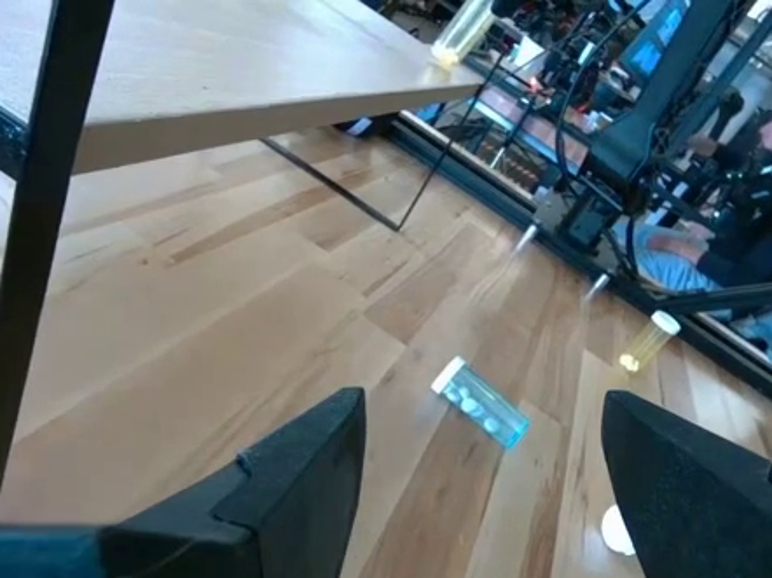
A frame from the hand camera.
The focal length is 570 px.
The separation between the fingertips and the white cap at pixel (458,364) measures 25.1 cm.
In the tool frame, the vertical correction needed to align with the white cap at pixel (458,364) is 9.4 cm down.
